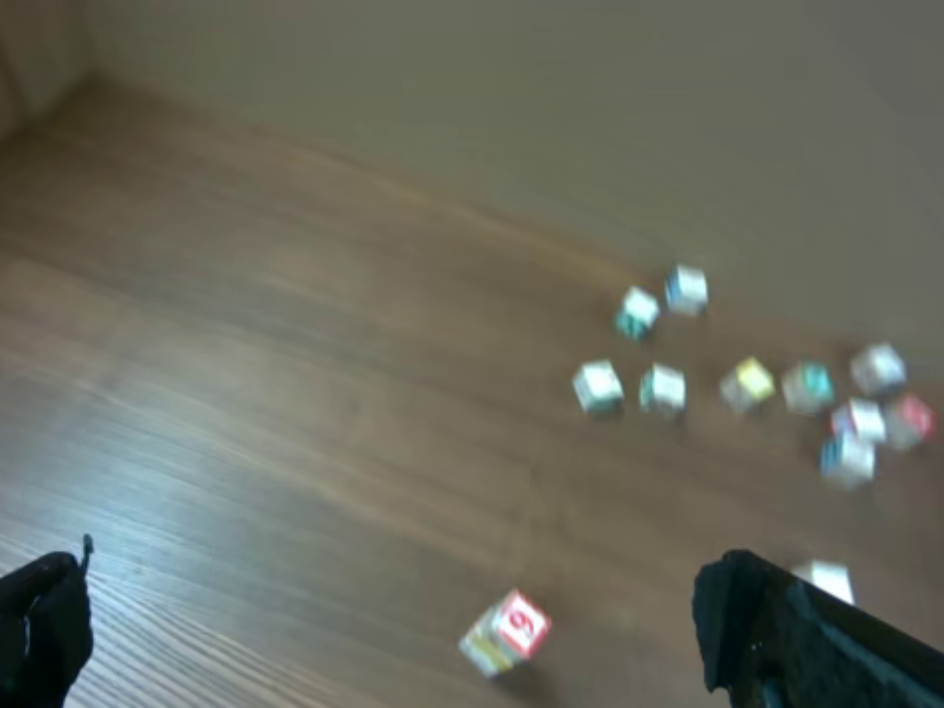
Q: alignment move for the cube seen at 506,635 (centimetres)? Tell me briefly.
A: Approximately 6.4 cm to the right and 25.9 cm down.
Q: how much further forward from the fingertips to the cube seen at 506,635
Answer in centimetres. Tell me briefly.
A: About 21.2 cm along the axis.
